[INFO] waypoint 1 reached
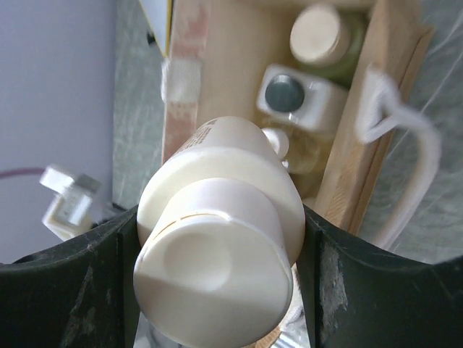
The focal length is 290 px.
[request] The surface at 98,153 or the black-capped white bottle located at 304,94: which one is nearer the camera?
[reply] the black-capped white bottle located at 304,94
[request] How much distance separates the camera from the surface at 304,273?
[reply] 4.8 inches
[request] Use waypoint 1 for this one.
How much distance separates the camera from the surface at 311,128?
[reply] 10.4 inches
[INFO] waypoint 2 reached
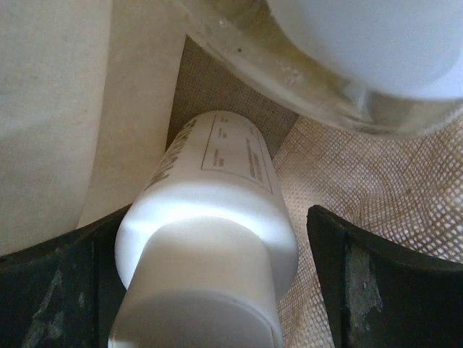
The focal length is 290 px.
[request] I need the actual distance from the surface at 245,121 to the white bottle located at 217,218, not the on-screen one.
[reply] 4.2 inches
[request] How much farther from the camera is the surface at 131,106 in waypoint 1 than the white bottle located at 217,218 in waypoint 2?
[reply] 23.8 inches
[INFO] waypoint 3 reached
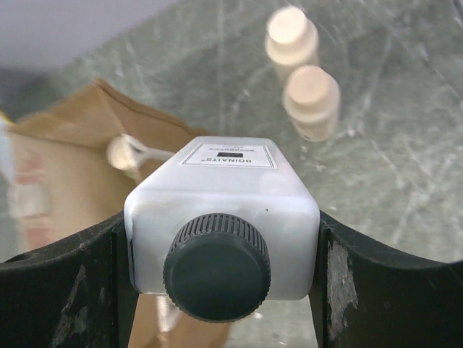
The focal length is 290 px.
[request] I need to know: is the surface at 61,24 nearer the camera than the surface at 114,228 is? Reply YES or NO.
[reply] NO
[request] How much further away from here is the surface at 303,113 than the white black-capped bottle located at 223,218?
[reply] 10.2 inches
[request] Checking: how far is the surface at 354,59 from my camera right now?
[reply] 18.3 inches
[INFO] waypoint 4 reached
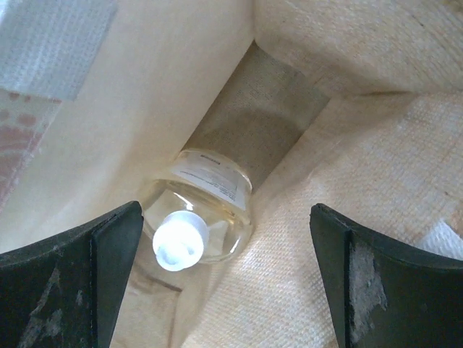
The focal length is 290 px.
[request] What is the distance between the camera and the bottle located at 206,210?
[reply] 7.4 inches
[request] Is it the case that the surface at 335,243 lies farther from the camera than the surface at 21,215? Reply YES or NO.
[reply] NO
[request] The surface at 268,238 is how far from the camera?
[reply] 7.9 inches
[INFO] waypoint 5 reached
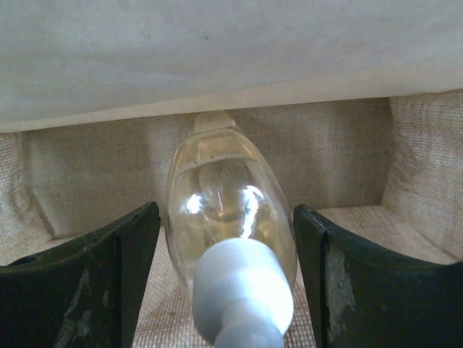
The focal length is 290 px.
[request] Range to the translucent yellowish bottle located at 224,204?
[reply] 4.7 inches
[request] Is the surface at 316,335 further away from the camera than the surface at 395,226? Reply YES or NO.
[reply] NO
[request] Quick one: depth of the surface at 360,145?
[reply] 10.0 inches
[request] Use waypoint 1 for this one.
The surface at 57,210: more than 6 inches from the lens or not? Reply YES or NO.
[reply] YES
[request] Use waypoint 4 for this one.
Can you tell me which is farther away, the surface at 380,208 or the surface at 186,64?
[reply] the surface at 186,64
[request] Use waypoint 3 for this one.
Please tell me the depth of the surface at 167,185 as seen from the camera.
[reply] 4.4 inches
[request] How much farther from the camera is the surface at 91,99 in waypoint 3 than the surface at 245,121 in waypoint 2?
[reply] 5.1 inches
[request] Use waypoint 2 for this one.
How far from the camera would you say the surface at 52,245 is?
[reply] 3.4 inches
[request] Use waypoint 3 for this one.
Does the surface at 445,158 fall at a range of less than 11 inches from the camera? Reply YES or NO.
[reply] NO
